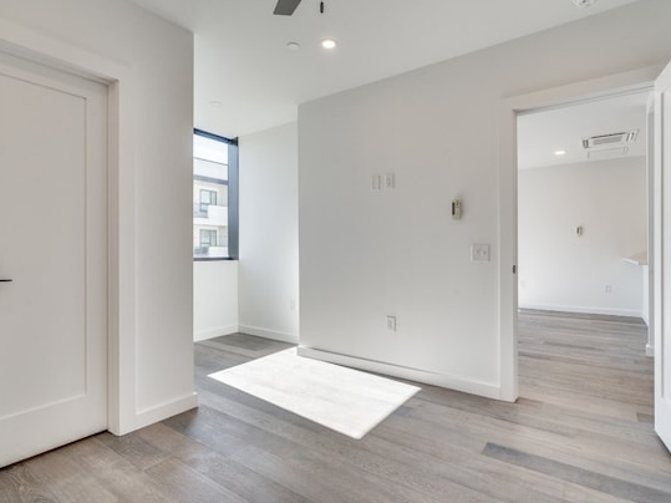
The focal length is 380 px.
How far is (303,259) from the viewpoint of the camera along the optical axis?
389cm

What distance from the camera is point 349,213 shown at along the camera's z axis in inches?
140

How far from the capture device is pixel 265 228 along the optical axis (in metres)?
4.75

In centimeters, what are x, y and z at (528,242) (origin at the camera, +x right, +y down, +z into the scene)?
(356, -17, 685)

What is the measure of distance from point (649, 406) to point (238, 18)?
379 centimetres

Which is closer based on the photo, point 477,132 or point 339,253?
point 477,132

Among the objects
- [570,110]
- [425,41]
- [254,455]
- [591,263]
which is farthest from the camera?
[591,263]

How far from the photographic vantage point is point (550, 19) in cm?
240

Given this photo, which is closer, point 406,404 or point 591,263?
point 406,404

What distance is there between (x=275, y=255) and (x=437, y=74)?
2.70 metres

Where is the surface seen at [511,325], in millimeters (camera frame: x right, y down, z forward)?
(1254, 527, 2655)

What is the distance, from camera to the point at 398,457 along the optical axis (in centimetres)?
202

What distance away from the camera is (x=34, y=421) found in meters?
2.09

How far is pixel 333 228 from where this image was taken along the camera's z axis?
3.68 meters

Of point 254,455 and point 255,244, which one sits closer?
point 254,455

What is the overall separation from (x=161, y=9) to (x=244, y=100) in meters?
1.41

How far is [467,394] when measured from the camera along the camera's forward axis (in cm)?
285

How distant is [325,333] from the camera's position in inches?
148

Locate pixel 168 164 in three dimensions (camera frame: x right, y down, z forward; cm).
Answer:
(-109, -57, 255)

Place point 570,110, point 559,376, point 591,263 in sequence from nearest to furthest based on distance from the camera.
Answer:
point 559,376, point 570,110, point 591,263

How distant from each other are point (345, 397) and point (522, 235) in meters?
5.51

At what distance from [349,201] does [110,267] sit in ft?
6.58

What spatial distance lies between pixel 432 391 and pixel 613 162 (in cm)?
549
